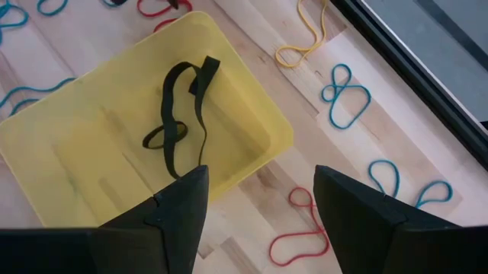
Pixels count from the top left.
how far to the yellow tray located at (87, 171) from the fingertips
Roughly 28.1 cm

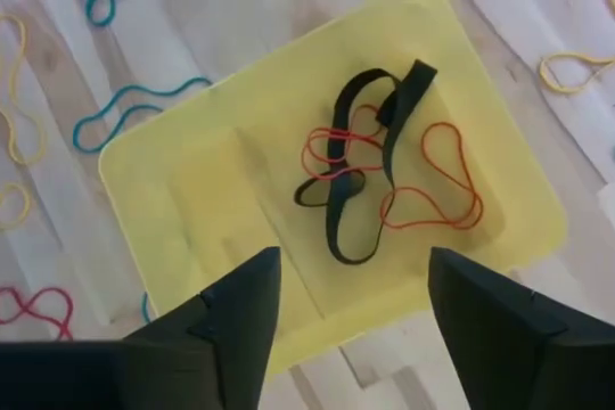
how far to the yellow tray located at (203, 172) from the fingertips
Roughly 23.4 cm

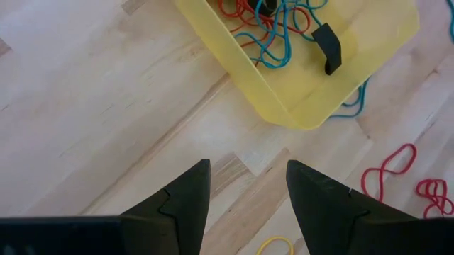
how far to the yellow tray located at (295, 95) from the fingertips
Roughly 17.6 cm

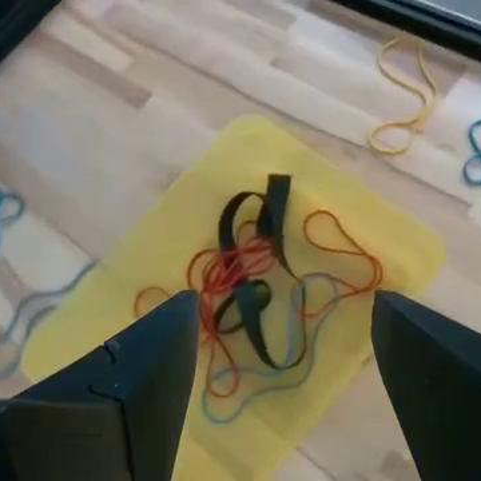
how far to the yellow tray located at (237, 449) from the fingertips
Roughly 25.0 cm

